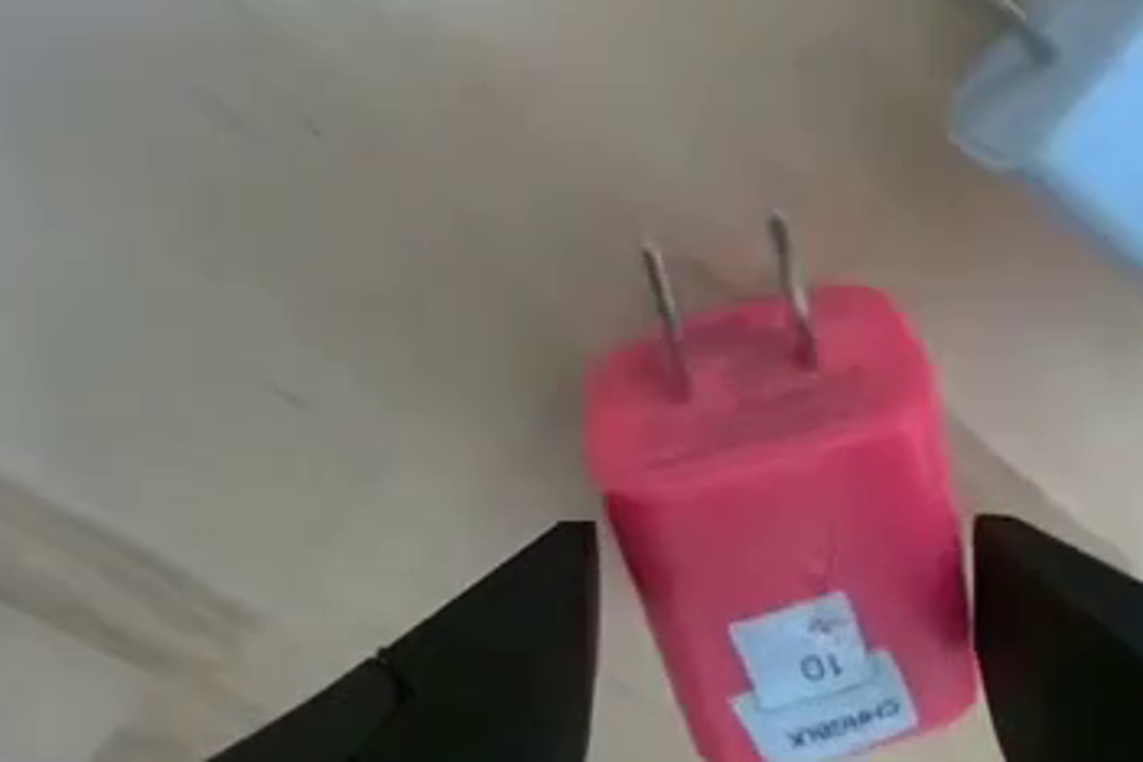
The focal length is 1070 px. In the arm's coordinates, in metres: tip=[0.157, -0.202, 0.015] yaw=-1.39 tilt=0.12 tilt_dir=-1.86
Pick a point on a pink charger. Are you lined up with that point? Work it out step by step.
Pink charger: pixel (766, 525)
Where the gripper would land: (808, 577)
Gap right in the picture ≈ -0.006 m
Gap up in the picture ≈ 0.009 m
Picture right, in the arm's axes = (cos(yaw), sin(yaw)) = (cos(-1.39), sin(-1.39)) = (0.180, -0.984)
Picture up, in the arm's axes = (-sin(yaw), cos(yaw)) = (0.984, 0.180)
Move = gap right · picture right + gap up · picture up = -0.006 · (0.180, -0.984) + 0.009 · (0.984, 0.180) = (0.008, 0.008) m
Goal = tip + move = (0.157, -0.202) + (0.008, 0.008) = (0.165, -0.194) m
Distance to move = √(0.008² + 0.008²) = 0.011 m
Lined up (within 0.02 m)? 0.011 < 0.02, so yes
